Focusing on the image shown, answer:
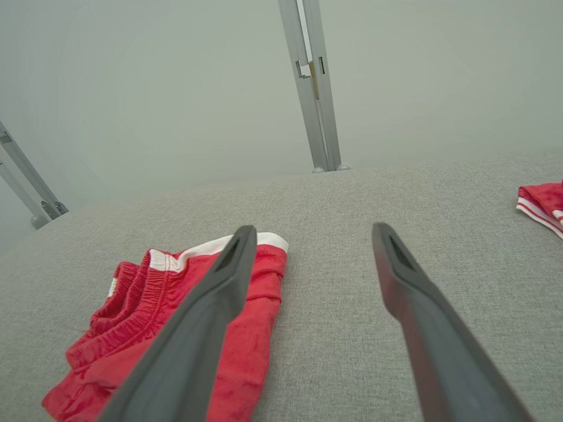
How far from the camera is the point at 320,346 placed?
215mm

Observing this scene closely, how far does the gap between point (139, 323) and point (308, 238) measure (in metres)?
0.173

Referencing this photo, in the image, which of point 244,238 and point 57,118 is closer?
point 244,238

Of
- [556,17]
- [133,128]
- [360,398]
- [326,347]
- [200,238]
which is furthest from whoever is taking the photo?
[133,128]

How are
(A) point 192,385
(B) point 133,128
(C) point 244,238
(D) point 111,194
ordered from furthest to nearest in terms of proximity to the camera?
(D) point 111,194 → (B) point 133,128 → (C) point 244,238 → (A) point 192,385

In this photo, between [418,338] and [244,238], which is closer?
[418,338]

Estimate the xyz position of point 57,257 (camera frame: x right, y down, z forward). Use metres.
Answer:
(-0.323, 0.068, 0.435)

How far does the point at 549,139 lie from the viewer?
59.1cm

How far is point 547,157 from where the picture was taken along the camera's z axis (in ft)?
1.163

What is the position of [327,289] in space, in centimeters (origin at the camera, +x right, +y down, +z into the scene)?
(4.0, 6.9, 25.3)

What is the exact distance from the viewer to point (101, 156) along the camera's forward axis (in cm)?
94.3

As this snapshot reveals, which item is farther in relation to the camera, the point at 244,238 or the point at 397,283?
the point at 244,238

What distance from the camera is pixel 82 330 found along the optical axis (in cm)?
29.5

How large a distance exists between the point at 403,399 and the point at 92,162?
3.537 feet

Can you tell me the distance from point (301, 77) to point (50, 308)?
60.8 centimetres

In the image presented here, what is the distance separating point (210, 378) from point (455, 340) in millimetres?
57

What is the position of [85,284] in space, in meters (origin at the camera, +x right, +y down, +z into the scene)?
(-0.231, 0.087, 0.356)

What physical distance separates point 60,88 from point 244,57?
1.844 ft

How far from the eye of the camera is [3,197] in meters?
0.918

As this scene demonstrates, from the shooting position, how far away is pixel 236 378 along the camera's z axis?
0.598 ft

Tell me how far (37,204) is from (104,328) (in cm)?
104.7

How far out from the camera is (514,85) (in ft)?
1.828

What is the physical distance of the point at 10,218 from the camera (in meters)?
0.929
